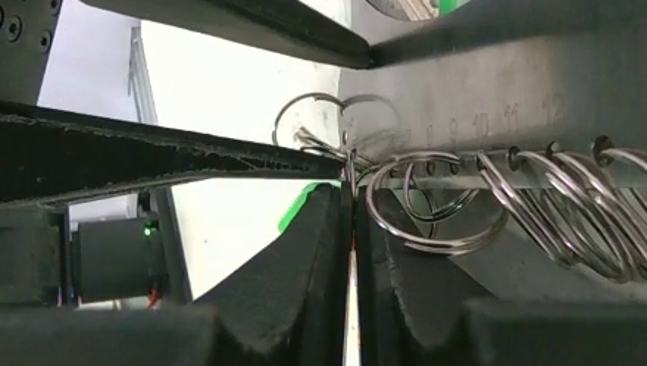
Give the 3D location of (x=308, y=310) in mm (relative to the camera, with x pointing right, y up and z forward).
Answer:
(-2, -16, 82)

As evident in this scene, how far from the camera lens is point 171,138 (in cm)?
12.6

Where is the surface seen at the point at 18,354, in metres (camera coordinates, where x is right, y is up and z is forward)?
(-0.015, -0.008, 0.033)

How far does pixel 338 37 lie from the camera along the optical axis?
145 millimetres

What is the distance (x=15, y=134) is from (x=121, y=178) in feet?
0.065

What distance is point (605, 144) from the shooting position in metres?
0.092

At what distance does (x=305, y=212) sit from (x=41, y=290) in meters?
0.398

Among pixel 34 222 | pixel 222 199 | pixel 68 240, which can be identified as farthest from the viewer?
pixel 68 240

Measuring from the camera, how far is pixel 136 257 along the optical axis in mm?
505

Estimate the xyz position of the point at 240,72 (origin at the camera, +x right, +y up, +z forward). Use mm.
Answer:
(-38, 52, 299)

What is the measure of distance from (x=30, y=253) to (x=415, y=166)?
39.4 cm

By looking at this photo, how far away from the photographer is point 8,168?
0.351 ft

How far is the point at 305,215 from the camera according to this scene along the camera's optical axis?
117 millimetres

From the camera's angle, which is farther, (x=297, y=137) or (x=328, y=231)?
(x=297, y=137)

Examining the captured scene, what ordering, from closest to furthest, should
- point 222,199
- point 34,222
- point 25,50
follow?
point 25,50 < point 222,199 < point 34,222

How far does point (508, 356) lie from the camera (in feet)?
0.113

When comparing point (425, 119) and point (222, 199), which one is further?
point (222, 199)

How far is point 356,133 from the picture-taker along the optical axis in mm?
168

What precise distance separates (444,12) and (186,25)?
0.061 m

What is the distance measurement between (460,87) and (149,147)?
0.199 feet

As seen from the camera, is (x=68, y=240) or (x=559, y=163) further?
(x=68, y=240)

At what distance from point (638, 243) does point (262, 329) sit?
0.056 metres

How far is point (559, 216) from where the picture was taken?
0.103m
